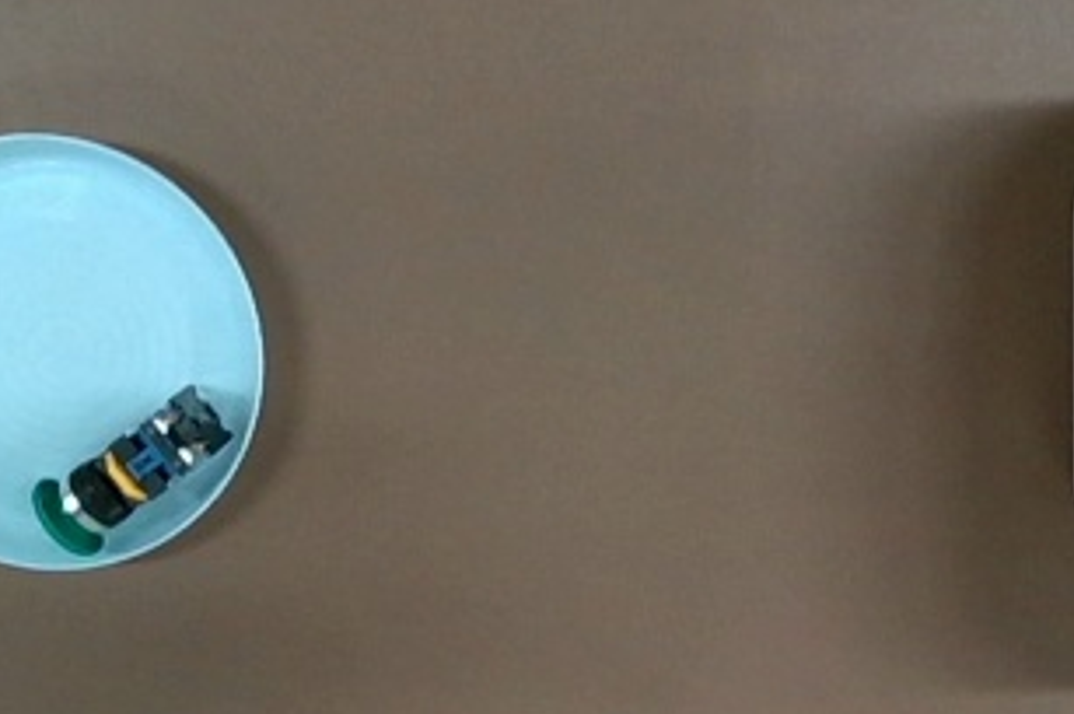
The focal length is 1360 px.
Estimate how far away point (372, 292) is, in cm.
58.0
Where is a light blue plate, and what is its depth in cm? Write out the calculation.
Pixel: (29, 288)
Opposite edges: (43, 138), (43, 568)
Span in pixels = 568 - 138 = 430 px
True span ≈ 18.3 cm
Depth = focal length × true span / span in pixels = 1360 × 18.3 / 430 = 57.9 cm
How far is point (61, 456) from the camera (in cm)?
58.9
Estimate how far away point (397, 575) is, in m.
0.60
